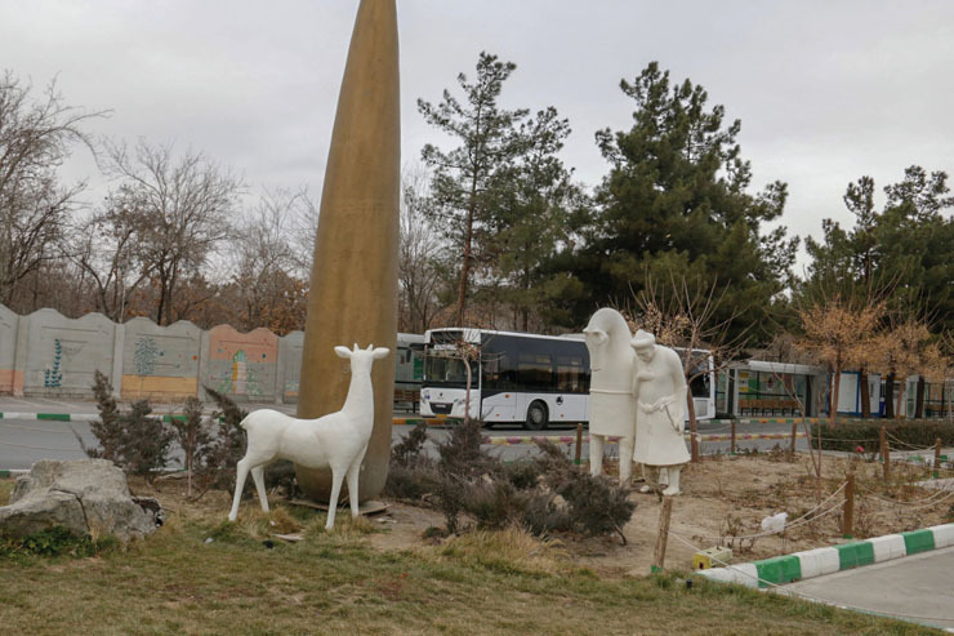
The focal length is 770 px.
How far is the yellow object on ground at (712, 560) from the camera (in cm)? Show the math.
Opposite edges: (691, 562), (732, 553)
Actual span ~ 37.4 cm
Apparent span = sqrt((732 - 691)**2 + (562 - 553)**2) = 42 px
Distance from the camera = focal length * actual span / apparent span = 770 * 37.4 / 42 = 685.7 cm
